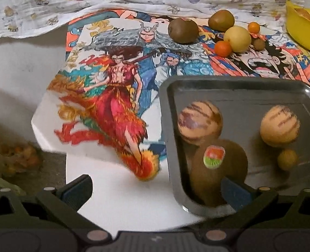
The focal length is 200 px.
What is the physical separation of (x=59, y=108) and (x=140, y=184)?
11.7 cm

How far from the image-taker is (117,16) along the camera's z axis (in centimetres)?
41.9

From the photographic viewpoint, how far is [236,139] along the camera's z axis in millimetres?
242

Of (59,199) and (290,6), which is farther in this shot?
(290,6)

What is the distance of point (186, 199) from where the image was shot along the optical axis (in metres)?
0.176

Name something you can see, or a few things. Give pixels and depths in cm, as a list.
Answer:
- white table (111, 200): 19.2 cm

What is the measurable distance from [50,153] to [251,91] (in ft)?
3.120

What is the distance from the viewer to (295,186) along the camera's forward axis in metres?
0.180

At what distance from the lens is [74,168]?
0.210 m

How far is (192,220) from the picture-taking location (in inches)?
7.12

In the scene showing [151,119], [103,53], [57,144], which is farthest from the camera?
[103,53]

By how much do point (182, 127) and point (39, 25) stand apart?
0.476 meters

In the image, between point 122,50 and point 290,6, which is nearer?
point 122,50

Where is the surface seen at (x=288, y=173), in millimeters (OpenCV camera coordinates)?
(168, 59, 209)

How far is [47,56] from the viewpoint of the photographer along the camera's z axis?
1.745ft

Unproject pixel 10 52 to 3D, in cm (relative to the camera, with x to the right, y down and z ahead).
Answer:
(-45.2, -23.1, 48.2)

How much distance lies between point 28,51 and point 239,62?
22.82 inches

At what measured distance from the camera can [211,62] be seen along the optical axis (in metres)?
0.343
